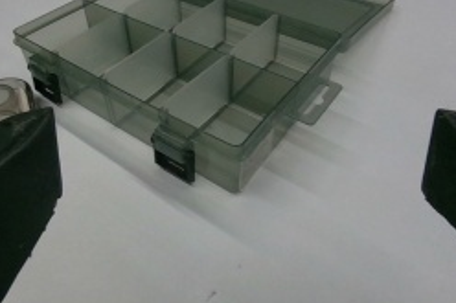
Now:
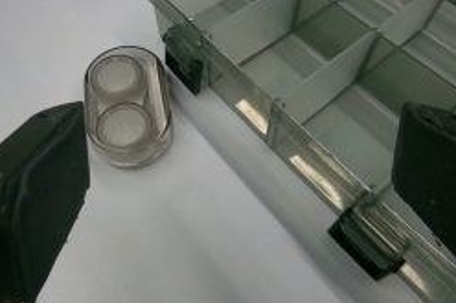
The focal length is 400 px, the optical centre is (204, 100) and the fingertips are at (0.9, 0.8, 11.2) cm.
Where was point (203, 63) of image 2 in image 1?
[57, 76]
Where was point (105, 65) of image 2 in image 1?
out of view
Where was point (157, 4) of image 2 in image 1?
[23, 46]
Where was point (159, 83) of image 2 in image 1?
[26, 96]
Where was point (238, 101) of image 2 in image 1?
[90, 101]
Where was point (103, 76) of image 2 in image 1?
out of view
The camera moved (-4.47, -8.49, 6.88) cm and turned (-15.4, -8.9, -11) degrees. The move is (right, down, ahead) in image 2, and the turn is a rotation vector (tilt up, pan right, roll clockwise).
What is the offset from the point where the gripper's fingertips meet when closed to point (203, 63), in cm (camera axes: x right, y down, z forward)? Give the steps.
Same point in image 1: (57, 76)
Lens distortion: small
Without the rotation = (57, 76) rotated by (15.4, 8.9, 11) degrees = (135, -55)
Parallax in y = -55 - 63 = -118 px
Pixels from centre = -55 - 100 = -155 px
Depth = (focal length × move down - pixels from centre × move ahead) / parallax = (400 × (-8.49) - (-155) × 6.88) / (-118) = (-3396 - (-1066.4)) / (-118) = -2329.6 / (-118) = 19.7 cm
Right of the camera = (x - centre x) × depth / focal length = (203 - 204) × 19.7 / 400 = 0.0 cm
Down from the camera = (y - centre y) × depth / focal length = (63 - 100) × 19.7 / 400 = -1.8 cm
Offset = (right, down, depth) - fingertips = (0.0, -1.8, 19.7) - (0.9, 0.8, 11.2) = (-0.9, -2.6, 8.5) cm
Would closing now pinch that exact spot? no
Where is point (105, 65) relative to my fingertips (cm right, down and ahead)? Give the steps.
Same point in image 1: out of view, so can't triangulate
Depth by eye ≈ 20.6 cm
Right of the camera = (x - centre x) × depth / focal length = (105 - 204) × 20.6 / 400 = -5.1 cm
Down from the camera = (y - centre y) × depth / focal length = (65 - 100) × 20.6 / 400 = -1.8 cm
Offset = (right, down, depth) - fingertips = (-5.1, -1.8, 20.6) - (0.9, 0.8, 11.2) = (-6.0, -2.6, 9.4) cm
Would closing now pinch that exact spot? no
